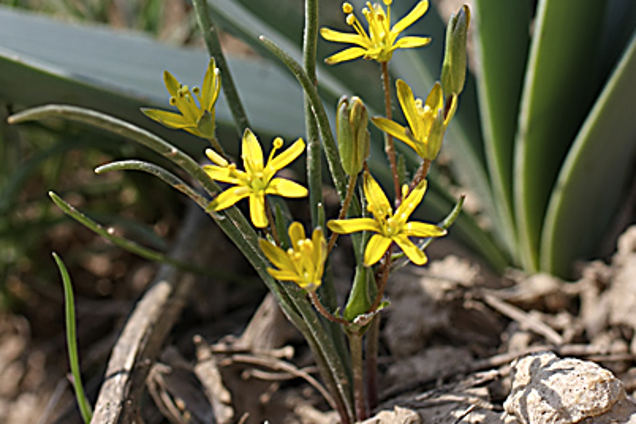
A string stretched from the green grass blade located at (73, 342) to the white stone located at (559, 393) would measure 3.8 inches.
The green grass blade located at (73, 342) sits 11.2 inches from the camera.
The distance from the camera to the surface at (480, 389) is 11.7 inches.
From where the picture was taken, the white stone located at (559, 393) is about 10.6 inches away.
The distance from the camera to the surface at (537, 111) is 12.4 inches.
